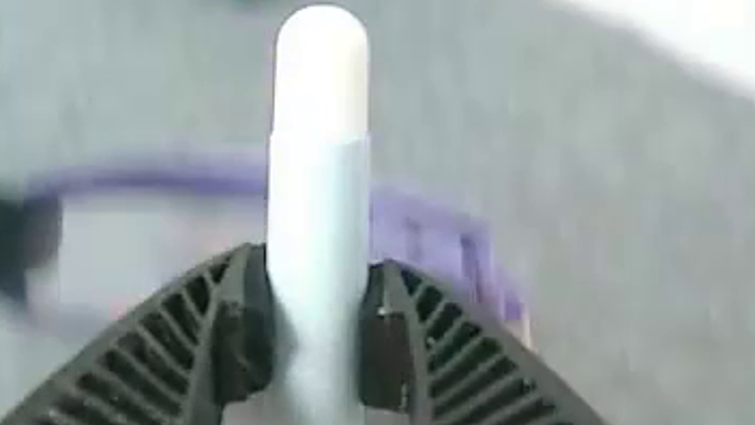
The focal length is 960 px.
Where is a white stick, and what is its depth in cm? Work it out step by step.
Pixel: (320, 151)
Edges: (278, 308), (357, 310)
Span in pixels = sqrt((357 - 278)^2 + (310 - 308)^2) = 79 px
Physical span: about 1.0 cm
Depth = focal length * physical span / span in pixels = 960 * 1.0 / 79 = 12.2 cm
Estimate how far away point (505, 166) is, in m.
0.520
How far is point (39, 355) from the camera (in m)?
0.427
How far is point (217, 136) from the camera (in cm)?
53.9
